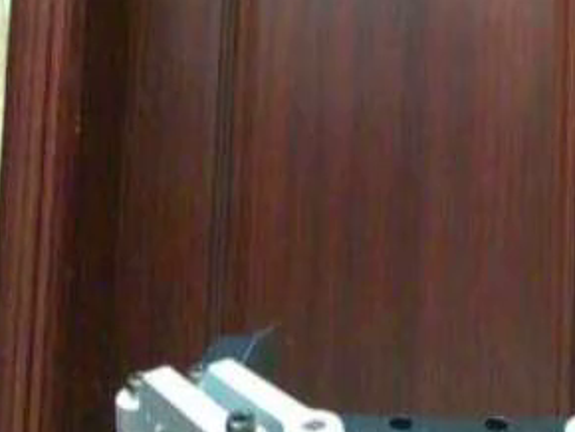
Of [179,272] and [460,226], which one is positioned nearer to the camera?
[460,226]

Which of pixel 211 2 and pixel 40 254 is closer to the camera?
pixel 40 254

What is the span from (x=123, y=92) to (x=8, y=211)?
16.0 centimetres

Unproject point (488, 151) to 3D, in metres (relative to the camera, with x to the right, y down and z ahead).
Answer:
(0.231, -0.055, 0.710)

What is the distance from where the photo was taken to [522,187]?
0.701m

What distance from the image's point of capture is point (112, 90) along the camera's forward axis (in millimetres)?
775

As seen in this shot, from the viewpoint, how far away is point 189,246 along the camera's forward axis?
79.7cm

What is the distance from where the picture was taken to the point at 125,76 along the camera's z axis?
0.800 meters

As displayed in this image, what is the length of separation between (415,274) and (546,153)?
0.182 metres

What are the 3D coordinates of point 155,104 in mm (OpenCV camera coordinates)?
(-153, -103, 805)

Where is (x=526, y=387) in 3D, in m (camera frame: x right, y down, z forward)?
(0.268, 0.144, 0.701)

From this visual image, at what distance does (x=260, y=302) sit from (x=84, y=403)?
0.205 m

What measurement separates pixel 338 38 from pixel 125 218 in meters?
0.298

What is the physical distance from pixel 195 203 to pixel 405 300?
0.862ft

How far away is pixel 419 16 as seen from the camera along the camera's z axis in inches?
28.76

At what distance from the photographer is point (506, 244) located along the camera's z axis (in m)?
0.706

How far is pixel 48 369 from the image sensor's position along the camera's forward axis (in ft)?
2.377

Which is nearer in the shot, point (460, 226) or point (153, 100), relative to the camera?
point (460, 226)

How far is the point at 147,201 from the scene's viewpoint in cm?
80.7

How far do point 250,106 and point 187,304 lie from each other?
0.189m

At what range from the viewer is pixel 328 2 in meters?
0.757
